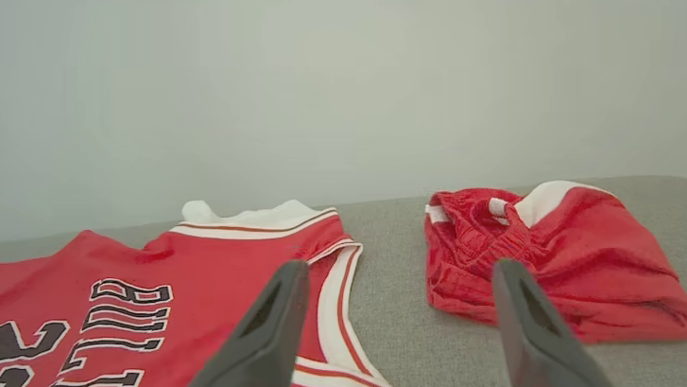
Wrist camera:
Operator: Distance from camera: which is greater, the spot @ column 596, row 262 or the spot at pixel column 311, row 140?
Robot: spot at pixel column 311, row 140
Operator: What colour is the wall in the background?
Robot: Pale grey
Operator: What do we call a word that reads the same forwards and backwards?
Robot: It is called a palindrome.
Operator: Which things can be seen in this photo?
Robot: A sports jersey, a bundled garment, two gripper fingers, a fabric surface and a wall
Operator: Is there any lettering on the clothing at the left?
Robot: Yes, there is dark lettering with a white outline on it.
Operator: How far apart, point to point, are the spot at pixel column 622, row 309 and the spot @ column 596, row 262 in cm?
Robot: 3.4
